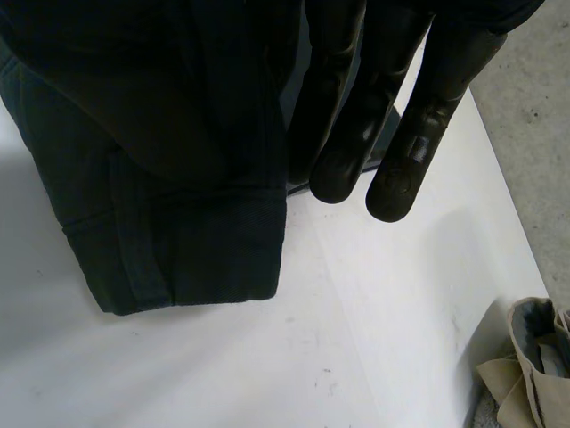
5 in: is the spot at pixel (x=340, y=241) farther than that from the camera? yes
8 in: is the spot at pixel (x=85, y=400) farther than that from the camera? no
10 in: is the spot at pixel (x=564, y=94) farther than that from the camera? yes
4 in: is the spot at pixel (x=65, y=398) farther than that from the camera? yes
20 in: is the spot at pixel (x=363, y=361) farther than that from the camera? no
3 in: is the spot at pixel (x=35, y=362) farther than that from the camera? yes
Tell me the distance from the camera to the spot at pixel (x=470, y=150). 21.5 in
